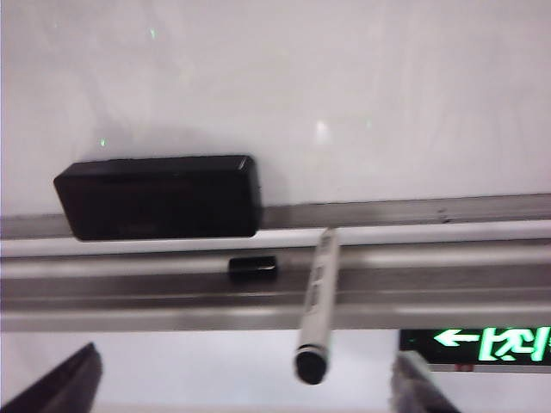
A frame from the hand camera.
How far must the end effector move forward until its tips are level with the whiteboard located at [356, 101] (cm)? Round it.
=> 17
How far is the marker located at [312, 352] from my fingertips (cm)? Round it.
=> 8
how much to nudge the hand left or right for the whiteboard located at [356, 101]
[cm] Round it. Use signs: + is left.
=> -5
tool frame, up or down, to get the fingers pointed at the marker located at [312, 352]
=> down
